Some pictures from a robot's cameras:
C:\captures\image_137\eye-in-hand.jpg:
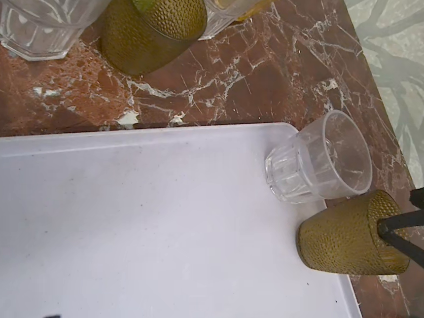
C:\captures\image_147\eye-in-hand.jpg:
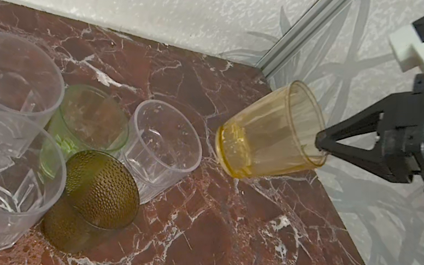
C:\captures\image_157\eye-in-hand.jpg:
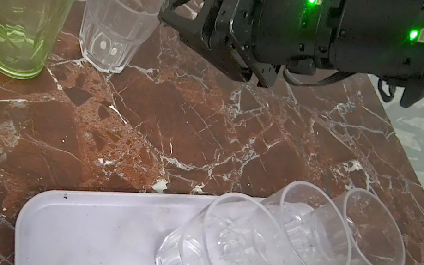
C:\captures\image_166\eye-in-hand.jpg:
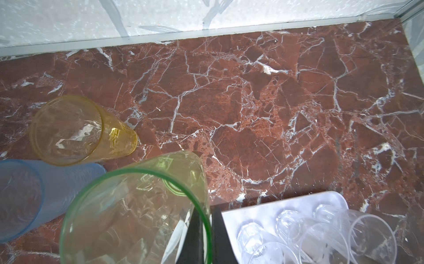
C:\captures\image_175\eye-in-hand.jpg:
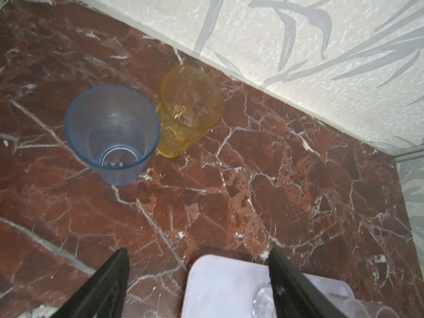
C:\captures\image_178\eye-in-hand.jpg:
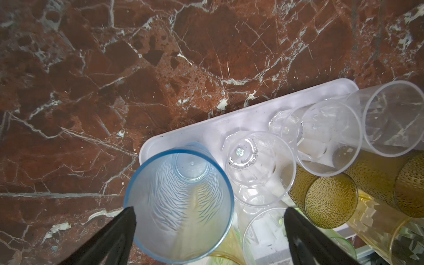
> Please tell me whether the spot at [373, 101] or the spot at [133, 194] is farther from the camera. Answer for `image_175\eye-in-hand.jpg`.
the spot at [373, 101]
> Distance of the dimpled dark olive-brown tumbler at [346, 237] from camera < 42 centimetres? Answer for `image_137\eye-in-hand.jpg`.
yes
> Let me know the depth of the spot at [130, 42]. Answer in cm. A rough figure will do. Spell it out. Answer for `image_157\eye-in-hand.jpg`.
thirty-four centimetres
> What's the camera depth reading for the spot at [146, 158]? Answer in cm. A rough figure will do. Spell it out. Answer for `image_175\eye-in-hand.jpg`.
seventeen centimetres
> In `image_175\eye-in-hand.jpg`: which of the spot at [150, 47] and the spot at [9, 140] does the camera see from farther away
the spot at [150, 47]
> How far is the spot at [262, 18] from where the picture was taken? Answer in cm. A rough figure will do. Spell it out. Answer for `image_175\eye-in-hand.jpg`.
thirty-seven centimetres
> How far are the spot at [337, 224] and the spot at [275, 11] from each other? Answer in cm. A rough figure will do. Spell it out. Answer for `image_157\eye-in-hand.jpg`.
twenty centimetres
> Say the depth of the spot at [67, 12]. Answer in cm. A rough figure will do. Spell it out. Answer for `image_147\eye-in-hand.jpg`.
fifty-six centimetres
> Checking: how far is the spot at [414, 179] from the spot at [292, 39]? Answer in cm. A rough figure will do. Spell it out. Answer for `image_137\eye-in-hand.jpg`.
forty-one centimetres
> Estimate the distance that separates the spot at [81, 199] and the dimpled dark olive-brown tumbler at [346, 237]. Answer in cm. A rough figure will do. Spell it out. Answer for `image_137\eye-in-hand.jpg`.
twenty-four centimetres
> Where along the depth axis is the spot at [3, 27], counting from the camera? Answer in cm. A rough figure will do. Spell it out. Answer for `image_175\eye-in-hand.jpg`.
twenty-six centimetres
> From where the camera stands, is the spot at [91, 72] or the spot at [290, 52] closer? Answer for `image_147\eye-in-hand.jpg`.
the spot at [91, 72]
